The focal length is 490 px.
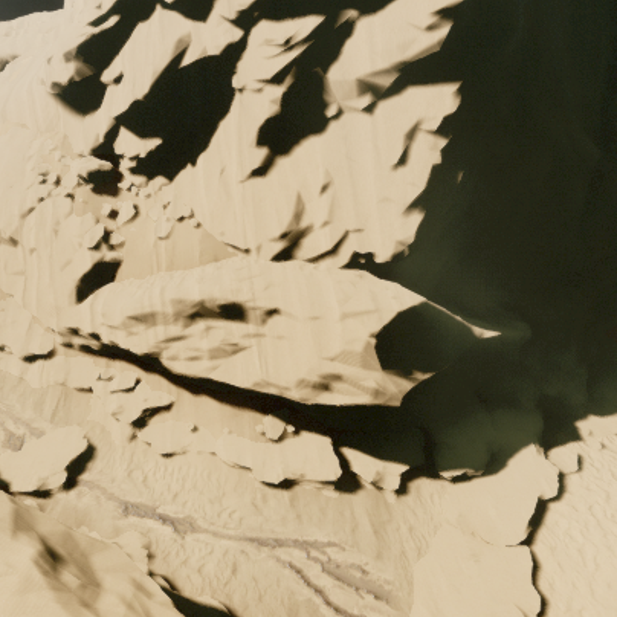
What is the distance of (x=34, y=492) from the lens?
560 inches

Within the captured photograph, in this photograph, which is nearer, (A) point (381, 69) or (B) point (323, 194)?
(A) point (381, 69)

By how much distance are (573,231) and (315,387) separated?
388 inches

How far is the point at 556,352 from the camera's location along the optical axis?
19.4 meters

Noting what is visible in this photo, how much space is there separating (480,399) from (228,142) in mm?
13232

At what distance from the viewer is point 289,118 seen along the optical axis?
16.0m

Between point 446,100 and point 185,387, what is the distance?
12192mm

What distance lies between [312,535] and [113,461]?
21.9ft

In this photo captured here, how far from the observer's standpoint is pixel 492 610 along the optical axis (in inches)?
526

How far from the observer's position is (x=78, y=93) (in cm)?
1934

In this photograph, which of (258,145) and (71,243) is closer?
(258,145)

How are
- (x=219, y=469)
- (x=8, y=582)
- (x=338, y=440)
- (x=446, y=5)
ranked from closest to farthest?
1. (x=8, y=582)
2. (x=446, y=5)
3. (x=219, y=469)
4. (x=338, y=440)

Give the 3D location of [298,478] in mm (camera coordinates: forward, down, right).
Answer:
(15584, 5175, -406)

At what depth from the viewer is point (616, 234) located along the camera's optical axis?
16.9 metres

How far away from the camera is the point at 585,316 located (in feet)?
61.3

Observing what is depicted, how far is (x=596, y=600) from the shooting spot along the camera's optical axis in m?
13.8

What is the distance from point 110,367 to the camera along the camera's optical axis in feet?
57.9

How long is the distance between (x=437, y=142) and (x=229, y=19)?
7844 millimetres

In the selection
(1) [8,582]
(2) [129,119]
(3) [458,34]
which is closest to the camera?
(1) [8,582]

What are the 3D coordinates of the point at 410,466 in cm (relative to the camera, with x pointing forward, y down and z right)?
(1658, 497, 313)

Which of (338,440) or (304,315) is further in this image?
(338,440)

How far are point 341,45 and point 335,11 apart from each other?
931mm

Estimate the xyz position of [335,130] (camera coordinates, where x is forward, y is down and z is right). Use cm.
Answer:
(1548, -576, 80)
